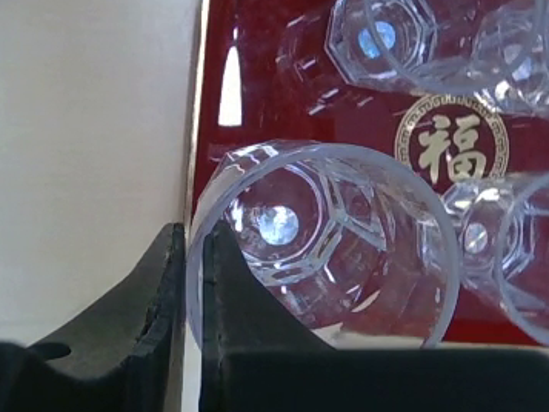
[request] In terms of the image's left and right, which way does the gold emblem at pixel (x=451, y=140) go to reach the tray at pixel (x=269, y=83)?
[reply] Left
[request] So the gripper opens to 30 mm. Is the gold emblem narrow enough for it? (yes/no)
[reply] No
